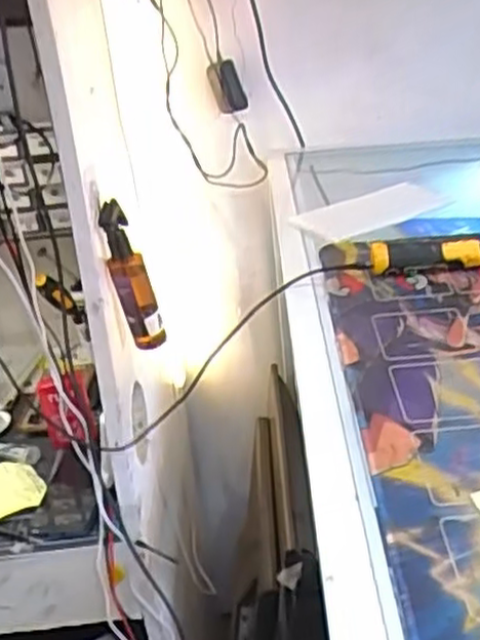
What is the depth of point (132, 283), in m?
0.794
